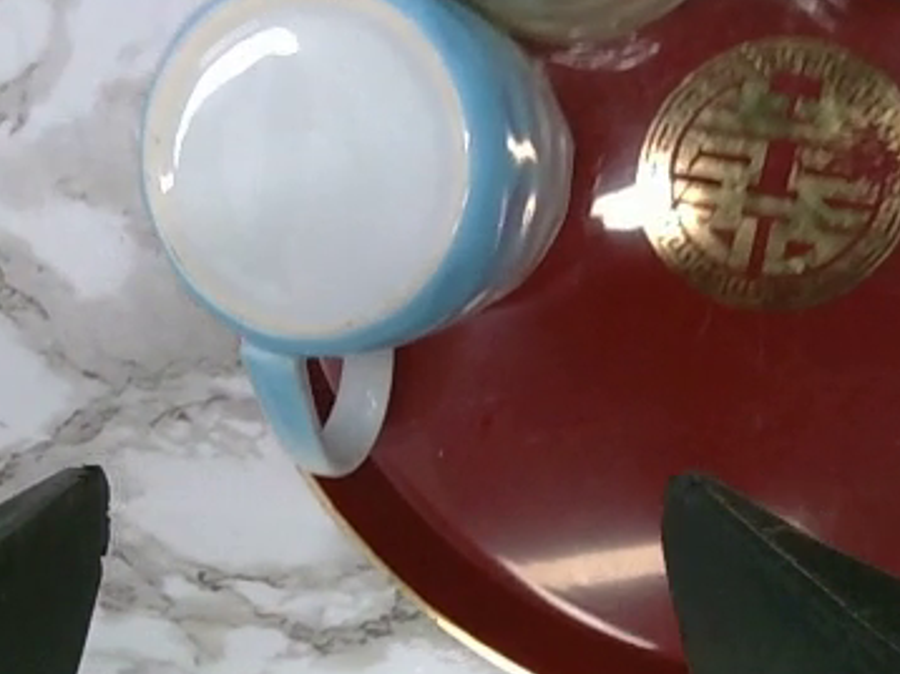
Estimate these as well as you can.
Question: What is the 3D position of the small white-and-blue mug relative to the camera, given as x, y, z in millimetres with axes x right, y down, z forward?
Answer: (-13, -40, 195)

